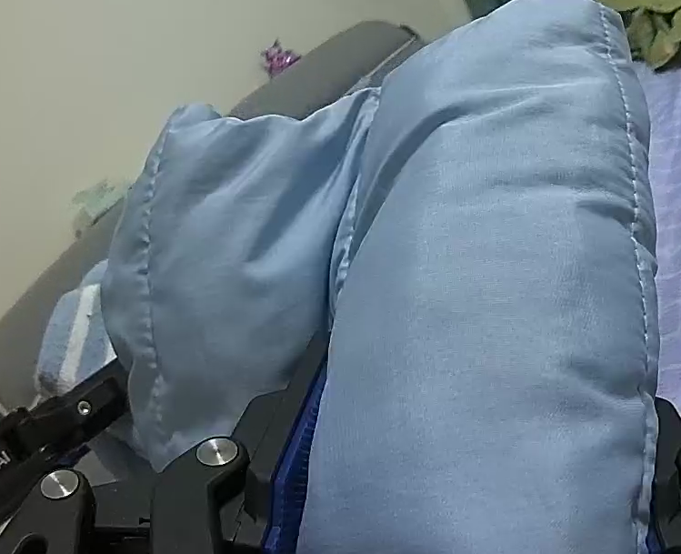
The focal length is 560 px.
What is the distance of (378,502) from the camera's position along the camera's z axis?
88 millimetres

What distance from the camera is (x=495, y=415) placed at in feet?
0.282

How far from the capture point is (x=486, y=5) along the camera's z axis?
7.650 ft

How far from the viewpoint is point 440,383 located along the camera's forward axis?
9.2 centimetres

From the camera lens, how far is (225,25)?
5.576ft

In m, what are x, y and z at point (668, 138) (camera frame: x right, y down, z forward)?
(0.583, -0.239, 0.854)

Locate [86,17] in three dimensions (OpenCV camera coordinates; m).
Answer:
(-0.780, -0.703, 1.392)

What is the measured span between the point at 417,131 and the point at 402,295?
4.0cm

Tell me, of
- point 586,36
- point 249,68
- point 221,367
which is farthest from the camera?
point 249,68

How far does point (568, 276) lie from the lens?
9.3 cm

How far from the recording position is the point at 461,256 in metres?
0.100

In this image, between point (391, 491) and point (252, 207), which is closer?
point (391, 491)

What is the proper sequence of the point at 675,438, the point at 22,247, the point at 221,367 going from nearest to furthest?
the point at 675,438, the point at 221,367, the point at 22,247

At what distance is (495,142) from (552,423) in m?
0.058

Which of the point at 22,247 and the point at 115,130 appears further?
the point at 115,130

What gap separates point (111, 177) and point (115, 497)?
5.058 ft

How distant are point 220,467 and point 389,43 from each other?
1943 mm

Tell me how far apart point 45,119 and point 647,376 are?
1.579 meters

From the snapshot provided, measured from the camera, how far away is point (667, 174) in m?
0.784

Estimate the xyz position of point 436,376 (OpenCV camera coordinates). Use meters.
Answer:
(0.016, 0.017, 0.092)

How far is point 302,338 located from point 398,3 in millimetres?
2447

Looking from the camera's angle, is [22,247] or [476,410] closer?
[476,410]

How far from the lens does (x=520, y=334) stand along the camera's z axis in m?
0.090
